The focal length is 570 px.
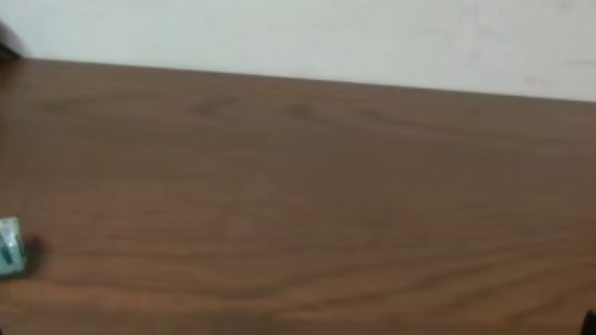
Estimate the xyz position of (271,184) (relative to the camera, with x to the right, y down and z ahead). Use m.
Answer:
(-0.020, 0.013, 0.425)

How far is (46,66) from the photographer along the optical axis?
550 millimetres

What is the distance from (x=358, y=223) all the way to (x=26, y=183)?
0.23 meters

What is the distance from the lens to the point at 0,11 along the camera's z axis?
538mm

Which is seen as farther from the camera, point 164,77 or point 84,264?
point 164,77

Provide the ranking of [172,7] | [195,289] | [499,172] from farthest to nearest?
[172,7] > [499,172] > [195,289]

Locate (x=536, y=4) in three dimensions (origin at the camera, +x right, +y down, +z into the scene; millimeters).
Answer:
(245, -168, 581)

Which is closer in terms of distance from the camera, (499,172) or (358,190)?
(358,190)

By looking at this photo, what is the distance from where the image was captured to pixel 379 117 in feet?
1.78

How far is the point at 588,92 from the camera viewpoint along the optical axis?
64.4cm

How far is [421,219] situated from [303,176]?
0.312 ft

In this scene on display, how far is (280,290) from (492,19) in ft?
1.32

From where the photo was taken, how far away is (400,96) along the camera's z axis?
589mm

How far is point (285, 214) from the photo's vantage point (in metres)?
0.40

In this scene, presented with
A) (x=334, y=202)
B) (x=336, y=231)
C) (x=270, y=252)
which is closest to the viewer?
(x=270, y=252)

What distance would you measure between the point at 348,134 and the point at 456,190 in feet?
0.36

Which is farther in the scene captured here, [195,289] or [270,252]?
[270,252]

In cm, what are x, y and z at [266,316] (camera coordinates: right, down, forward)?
(-1.7, 8.3, 31.3)

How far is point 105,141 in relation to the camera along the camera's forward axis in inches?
17.61

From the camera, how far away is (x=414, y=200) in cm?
43.0

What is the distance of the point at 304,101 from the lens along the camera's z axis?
553 millimetres

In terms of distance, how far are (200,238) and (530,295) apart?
211mm

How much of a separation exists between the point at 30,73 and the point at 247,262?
33.0 cm
